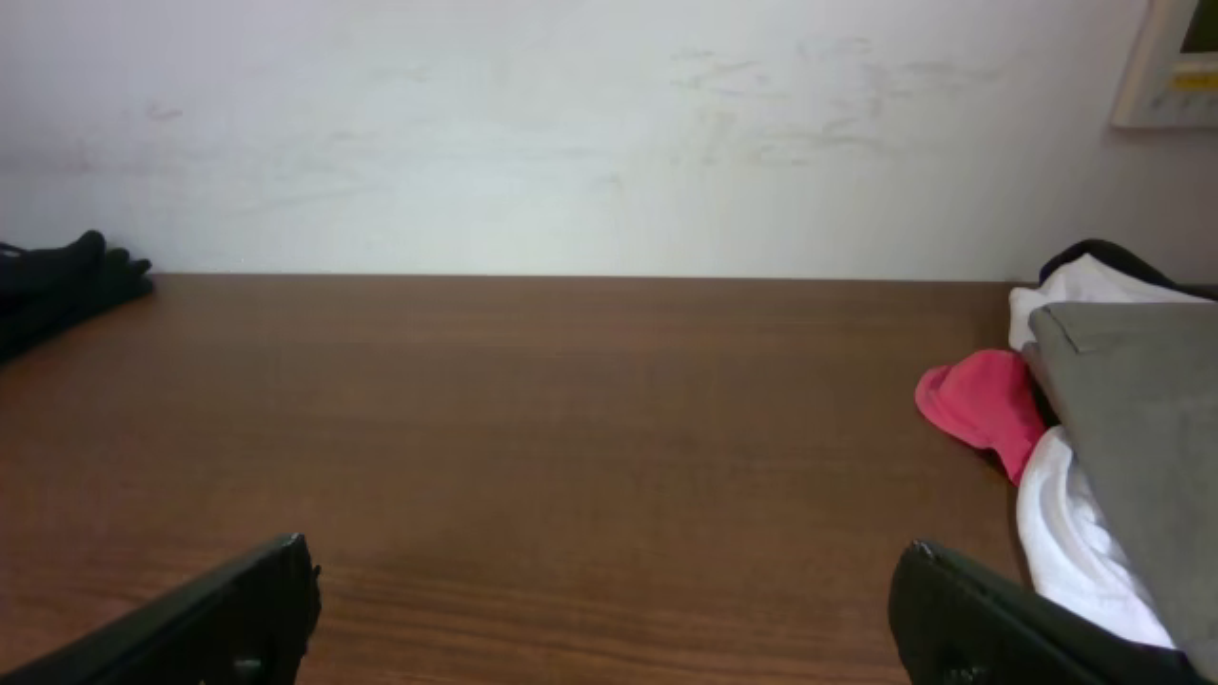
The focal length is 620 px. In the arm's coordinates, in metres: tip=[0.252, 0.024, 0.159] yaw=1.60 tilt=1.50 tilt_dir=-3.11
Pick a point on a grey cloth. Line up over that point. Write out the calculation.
Grey cloth: pixel (1142, 411)
Spot straight below the gripper: below the picture
Error right in the picture ~ 0.286 m
Error up in the picture ~ 0.208 m
Picture right, in the arm's axes = (cos(yaw), sin(yaw)) = (cos(1.60), sin(1.60)) = (-0.029, 1.000)
Picture up, in the arm's axes = (-sin(yaw), cos(yaw)) = (-1.000, -0.029)
Move = error right * picture right + error up * picture up = 0.286 * (-0.029, 1.000) + 0.208 * (-1.000, -0.029) = (-0.216, 0.280) m
Target = tip + move = (0.252, 0.024) + (-0.216, 0.280) = (0.036, 0.304) m
Length of the move = sqrt((-0.216)**2 + 0.280**2) = 0.354 m
Lined up before moving (within 0.02 m)? 0.354 >= 0.02, so no
